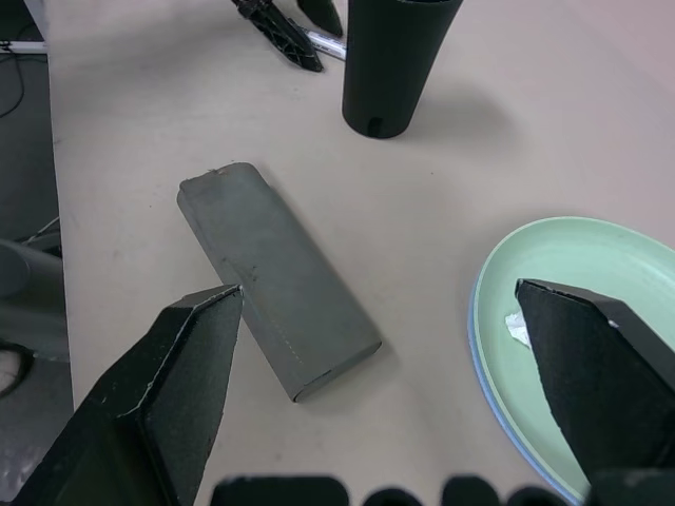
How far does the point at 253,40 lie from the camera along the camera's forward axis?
1.328 feet

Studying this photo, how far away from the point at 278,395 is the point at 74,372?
4.62 inches

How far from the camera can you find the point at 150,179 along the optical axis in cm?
31.2

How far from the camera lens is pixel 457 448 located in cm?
22.9

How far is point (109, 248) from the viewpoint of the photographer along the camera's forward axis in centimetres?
27.8

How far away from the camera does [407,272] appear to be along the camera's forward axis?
28.6 centimetres

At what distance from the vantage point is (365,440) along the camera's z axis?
8.96 inches

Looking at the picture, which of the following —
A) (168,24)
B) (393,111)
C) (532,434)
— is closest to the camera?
(532,434)

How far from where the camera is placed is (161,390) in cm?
6.2

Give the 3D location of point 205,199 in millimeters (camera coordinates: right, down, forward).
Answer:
(-87, -36, 279)

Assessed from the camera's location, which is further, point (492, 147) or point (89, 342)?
point (492, 147)

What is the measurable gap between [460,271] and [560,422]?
21.1 cm

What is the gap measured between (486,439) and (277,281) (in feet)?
0.490

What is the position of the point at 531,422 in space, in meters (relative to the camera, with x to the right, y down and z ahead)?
(0.109, 0.093, 0.229)

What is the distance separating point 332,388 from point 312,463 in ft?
0.134

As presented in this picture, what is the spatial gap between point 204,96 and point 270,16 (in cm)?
10.7

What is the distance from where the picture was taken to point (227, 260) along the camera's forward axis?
26.0 cm

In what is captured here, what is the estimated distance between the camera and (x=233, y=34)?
407 millimetres

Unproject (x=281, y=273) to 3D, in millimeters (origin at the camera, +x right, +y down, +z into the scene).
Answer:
(-32, 12, 254)

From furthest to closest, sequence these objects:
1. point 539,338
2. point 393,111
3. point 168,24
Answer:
point 168,24 → point 393,111 → point 539,338

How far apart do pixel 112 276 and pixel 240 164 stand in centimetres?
11.4

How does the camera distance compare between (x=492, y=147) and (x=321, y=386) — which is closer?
(x=321, y=386)
